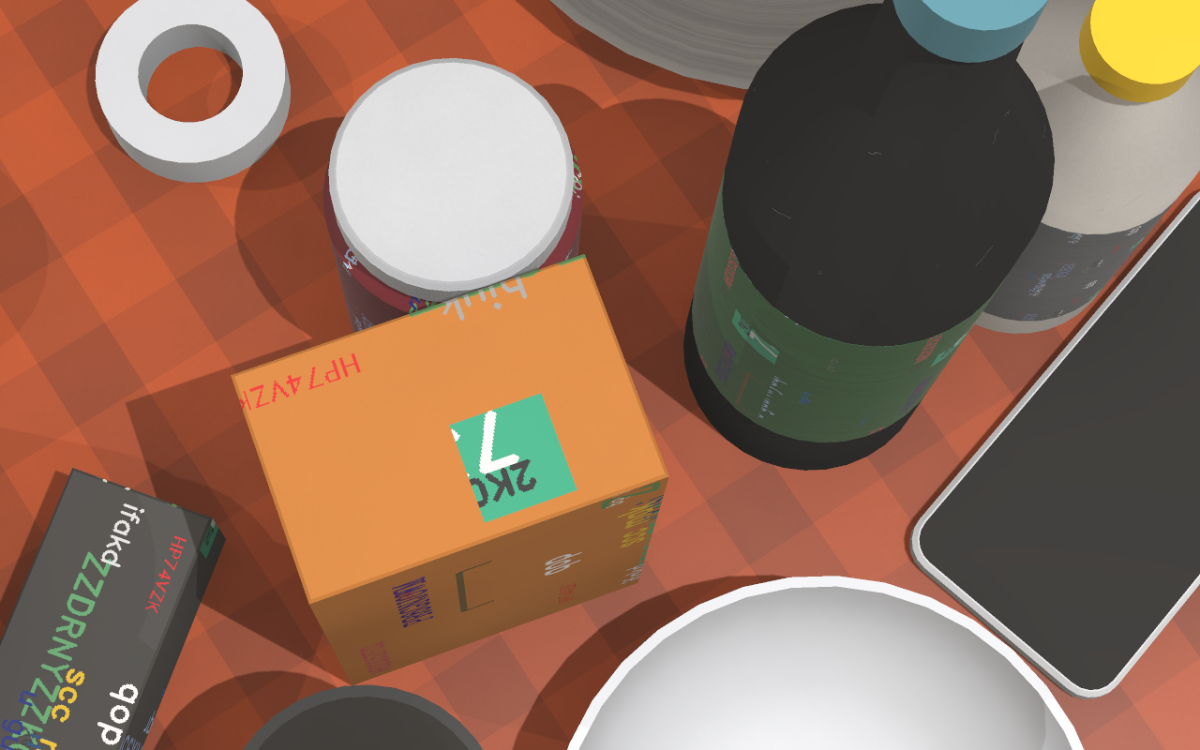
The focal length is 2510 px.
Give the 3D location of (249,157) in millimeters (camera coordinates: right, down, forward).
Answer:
(-108, -67, 775)

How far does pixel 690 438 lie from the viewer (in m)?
0.765

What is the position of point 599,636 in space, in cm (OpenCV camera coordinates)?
(0.0, 7.8, 75.0)

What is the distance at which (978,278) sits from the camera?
58.2 cm

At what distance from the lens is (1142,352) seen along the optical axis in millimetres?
768

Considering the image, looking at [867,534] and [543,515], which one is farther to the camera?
[867,534]

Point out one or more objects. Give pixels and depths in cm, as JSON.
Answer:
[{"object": "jar", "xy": [447, 188], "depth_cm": 64.4}]

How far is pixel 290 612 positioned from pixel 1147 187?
28.0 centimetres

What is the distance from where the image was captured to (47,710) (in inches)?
27.69

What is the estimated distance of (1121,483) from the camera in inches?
29.83

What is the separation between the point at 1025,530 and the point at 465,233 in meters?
0.213

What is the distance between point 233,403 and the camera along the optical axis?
2.503 feet

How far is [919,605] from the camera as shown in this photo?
70.1 centimetres

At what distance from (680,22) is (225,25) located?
14.1 centimetres

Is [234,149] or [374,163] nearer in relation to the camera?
[374,163]

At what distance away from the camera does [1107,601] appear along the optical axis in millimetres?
749

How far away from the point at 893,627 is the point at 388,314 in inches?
6.81

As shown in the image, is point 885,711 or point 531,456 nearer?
point 531,456
